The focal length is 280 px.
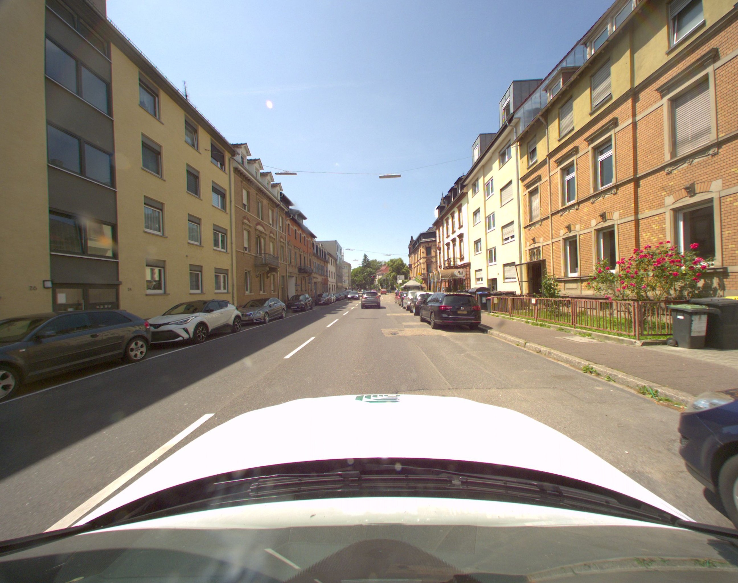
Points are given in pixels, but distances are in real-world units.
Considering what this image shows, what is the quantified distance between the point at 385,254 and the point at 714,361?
44.0m

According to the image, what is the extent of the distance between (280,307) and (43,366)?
1289cm

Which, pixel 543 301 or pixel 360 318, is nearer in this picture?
pixel 543 301

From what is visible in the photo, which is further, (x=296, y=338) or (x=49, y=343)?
(x=296, y=338)

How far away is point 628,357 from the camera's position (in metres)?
5.45

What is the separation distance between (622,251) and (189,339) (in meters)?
15.6

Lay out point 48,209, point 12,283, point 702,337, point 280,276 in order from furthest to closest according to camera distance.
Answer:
point 280,276 > point 48,209 > point 12,283 > point 702,337

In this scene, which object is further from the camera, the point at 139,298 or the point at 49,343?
the point at 139,298

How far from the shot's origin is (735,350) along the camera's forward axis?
565 centimetres

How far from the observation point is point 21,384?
472 centimetres

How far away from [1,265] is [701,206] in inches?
769

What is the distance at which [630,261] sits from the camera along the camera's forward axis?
8357 millimetres

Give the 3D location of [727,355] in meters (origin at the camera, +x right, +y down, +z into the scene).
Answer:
(6.78, 1.24, 5.30)

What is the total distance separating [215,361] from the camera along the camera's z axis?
6434mm

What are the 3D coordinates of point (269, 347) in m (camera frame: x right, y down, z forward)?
(-3.08, 1.67, 8.11)

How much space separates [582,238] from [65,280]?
19530mm

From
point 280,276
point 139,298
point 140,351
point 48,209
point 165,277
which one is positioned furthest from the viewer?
point 280,276

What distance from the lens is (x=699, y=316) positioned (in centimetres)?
590

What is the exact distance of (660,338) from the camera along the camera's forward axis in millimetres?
6665

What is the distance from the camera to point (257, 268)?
23.6 m

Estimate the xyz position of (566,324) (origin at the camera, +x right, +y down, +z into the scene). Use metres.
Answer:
(6.53, 1.16, 9.39)

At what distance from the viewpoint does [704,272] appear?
7.67 metres

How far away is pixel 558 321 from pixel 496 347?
4612mm
